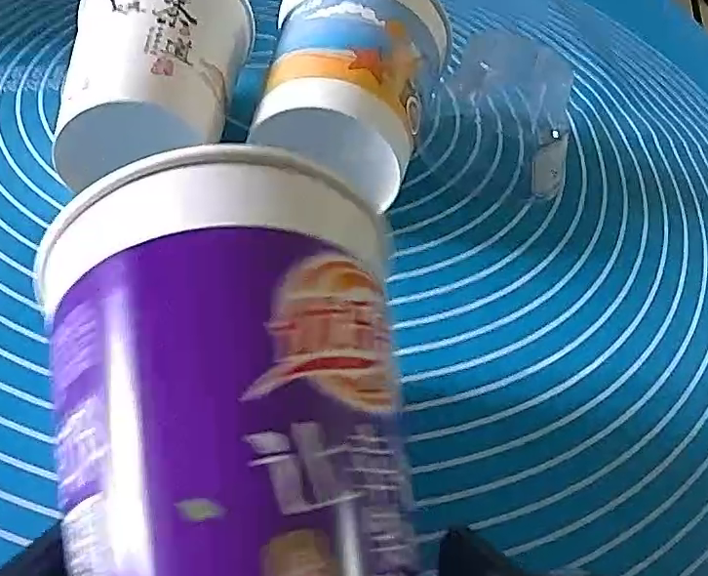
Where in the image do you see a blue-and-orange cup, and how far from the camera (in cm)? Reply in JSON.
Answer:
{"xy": [349, 65], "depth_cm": 21.7}

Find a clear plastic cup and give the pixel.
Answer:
[515,96]

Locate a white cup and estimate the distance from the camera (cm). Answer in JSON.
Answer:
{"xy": [154, 56], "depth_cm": 20.6}

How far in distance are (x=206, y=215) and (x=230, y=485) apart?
0.149 feet

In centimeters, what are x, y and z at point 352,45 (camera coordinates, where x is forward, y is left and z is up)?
(22.3, -0.1, 7.7)

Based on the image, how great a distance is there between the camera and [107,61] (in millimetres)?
204

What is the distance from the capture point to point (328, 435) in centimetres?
11.1

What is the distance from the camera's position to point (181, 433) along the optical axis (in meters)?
0.106

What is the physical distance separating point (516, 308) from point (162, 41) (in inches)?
5.43

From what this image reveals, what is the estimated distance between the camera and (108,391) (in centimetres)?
11.1

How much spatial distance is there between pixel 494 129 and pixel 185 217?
0.213 metres

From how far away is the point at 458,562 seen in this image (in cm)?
12.5

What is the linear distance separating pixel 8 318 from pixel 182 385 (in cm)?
11.0

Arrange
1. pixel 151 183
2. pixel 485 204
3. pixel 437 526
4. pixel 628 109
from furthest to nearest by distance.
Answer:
pixel 628 109
pixel 485 204
pixel 437 526
pixel 151 183

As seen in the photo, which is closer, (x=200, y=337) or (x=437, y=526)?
(x=200, y=337)

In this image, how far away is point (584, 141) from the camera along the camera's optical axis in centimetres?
31.5

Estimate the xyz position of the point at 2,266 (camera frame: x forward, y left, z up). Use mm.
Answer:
(205, 107, 9)

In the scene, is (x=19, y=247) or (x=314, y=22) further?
(x=314, y=22)

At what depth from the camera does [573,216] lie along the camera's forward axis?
27.1 cm

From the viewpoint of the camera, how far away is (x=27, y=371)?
18.1cm

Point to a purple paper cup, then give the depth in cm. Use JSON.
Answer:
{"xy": [227, 428], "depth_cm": 10.6}
